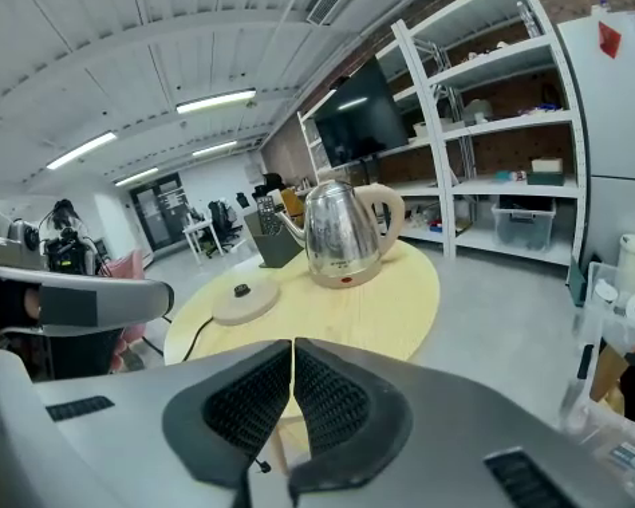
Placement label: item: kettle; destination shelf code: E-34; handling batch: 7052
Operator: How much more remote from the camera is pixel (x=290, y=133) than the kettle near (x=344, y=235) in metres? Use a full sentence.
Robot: The additional distance from the camera to pixel (x=290, y=133), beyond the kettle near (x=344, y=235), is 4.05m.
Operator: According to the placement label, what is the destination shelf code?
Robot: E-34
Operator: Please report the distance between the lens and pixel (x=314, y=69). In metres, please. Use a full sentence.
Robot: The range from the camera to pixel (x=314, y=69) is 2.87m.
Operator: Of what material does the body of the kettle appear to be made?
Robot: Shiny metal, likely stainless steel
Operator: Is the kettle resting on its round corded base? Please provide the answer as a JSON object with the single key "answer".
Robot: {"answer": "no"}
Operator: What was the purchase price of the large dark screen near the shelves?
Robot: Cannot be determined from the photo
